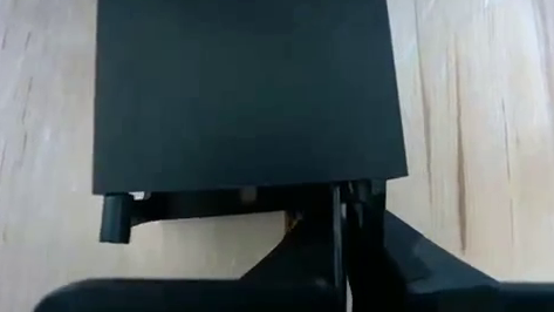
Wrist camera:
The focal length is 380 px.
### What's the camera's distance to the spot at pixel [373, 27], in cm? Return JSON.
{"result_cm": 7.0}

### What's the range from the camera to the spot at pixel [84, 184], in cm? Return JSON.
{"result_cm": 9.7}

### Which of the two, the spot at pixel [269, 40] or the spot at pixel [457, 5], is further from the camera? Return JSON.
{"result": "spot at pixel [457, 5]"}

